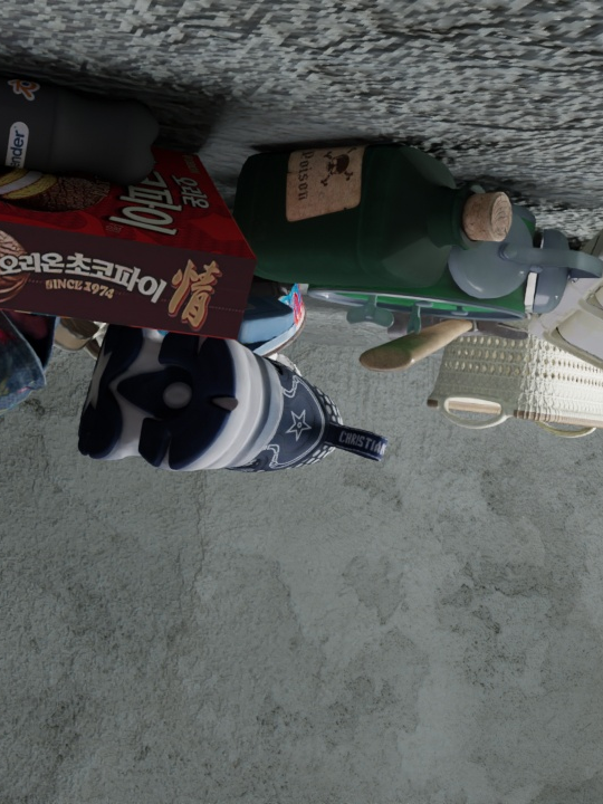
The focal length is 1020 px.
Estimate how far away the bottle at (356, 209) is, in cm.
48.3
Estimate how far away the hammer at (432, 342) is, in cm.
72.5
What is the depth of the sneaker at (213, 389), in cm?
68.6
